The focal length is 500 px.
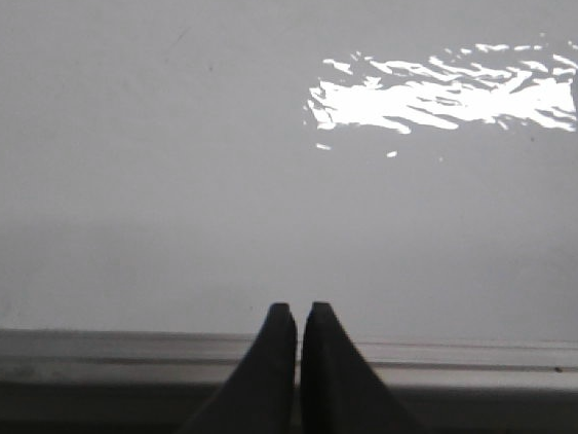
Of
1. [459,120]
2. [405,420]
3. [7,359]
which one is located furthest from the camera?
[459,120]

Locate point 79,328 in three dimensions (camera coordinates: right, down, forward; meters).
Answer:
(-0.078, 0.042, 0.195)

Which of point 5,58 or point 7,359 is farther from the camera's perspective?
point 5,58

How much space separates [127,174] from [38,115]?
0.152 feet

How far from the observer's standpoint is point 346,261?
19.9cm

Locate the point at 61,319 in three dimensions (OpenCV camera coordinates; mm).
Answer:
(-85, 38, 196)

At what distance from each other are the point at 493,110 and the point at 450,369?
10.8cm

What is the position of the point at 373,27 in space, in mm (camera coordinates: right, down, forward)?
(38, -84, 222)

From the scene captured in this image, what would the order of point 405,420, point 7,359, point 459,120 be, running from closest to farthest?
point 405,420, point 7,359, point 459,120

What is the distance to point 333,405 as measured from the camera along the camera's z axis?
2.96 inches

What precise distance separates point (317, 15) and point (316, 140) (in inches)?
2.34

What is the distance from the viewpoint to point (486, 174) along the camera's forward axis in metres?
0.206

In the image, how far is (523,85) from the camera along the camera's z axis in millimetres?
215

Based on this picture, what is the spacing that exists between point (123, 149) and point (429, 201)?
12.7cm

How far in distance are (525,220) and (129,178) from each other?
0.160 meters

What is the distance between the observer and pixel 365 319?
195 millimetres

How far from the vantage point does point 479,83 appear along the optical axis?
0.216 meters

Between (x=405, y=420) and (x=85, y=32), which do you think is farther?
(x=85, y=32)

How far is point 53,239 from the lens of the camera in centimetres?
20.2

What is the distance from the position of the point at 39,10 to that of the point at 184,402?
17.7 cm

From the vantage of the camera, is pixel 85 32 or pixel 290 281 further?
pixel 85 32

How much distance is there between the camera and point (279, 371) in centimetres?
8.4

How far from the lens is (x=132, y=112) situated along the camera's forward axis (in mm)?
214
